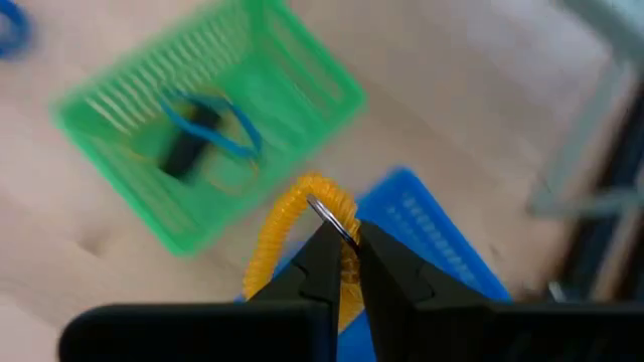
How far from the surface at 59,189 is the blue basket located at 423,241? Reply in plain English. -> The segment joining the blue basket located at 423,241 and the surface at 59,189 has a length of 25.6 cm.
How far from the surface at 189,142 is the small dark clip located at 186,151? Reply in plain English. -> The segment joining the small dark clip located at 186,151 and the surface at 189,142 has a length of 0.7 cm.
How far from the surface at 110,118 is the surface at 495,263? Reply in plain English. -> The segment joining the surface at 495,263 and the surface at 110,118 has a length of 31.3 cm.
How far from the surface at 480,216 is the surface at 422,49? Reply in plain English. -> The segment joining the surface at 422,49 and the surface at 480,216 has a length of 15.9 cm.
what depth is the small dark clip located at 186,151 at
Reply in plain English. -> From where the picture was taken, the small dark clip located at 186,151 is about 23.5 cm away.
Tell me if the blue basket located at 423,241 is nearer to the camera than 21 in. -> yes
